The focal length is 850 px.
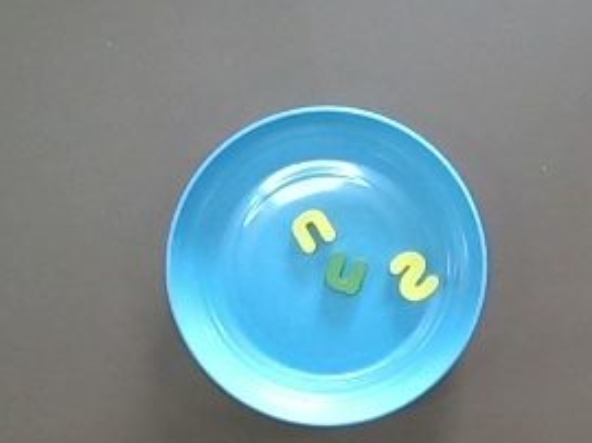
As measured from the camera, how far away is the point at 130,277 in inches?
21.56

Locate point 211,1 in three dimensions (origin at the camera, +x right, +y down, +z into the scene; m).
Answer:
(-0.052, -0.137, 0.546)

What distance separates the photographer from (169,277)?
0.52 metres

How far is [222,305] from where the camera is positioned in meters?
0.54

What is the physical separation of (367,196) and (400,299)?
0.07 meters

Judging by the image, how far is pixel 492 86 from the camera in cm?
54.6

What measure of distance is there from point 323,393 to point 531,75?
242 mm

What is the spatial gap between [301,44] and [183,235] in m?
0.14

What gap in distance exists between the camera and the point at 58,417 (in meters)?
0.55

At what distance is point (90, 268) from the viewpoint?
0.55m

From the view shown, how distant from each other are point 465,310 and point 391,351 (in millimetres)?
55

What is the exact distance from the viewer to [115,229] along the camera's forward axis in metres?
0.55

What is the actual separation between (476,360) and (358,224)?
4.67 inches

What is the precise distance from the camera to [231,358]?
0.53 metres

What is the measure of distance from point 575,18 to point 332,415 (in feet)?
0.97

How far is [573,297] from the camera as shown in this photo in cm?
54.7

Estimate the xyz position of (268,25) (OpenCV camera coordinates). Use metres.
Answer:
(-0.017, -0.122, 0.546)

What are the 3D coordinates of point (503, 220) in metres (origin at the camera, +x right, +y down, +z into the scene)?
(0.134, 0.000, 0.547)
